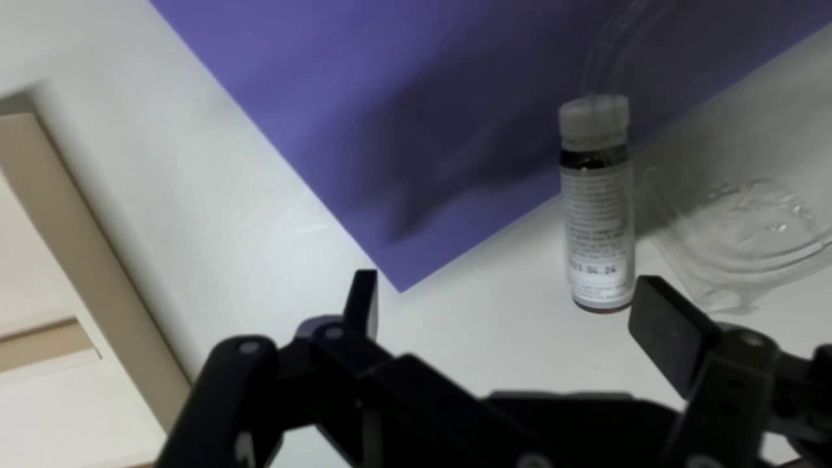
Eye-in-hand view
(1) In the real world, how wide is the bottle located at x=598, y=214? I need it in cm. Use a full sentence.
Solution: Measured across, the bottle located at x=598, y=214 comes to 2.4 cm.
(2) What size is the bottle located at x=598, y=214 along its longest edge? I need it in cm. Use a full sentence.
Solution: The actual length of the bottle located at x=598, y=214 is close to 8.1 cm.
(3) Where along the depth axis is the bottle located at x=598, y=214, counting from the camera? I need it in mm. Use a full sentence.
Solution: The distance from the camera to the bottle located at x=598, y=214 is 166 mm.
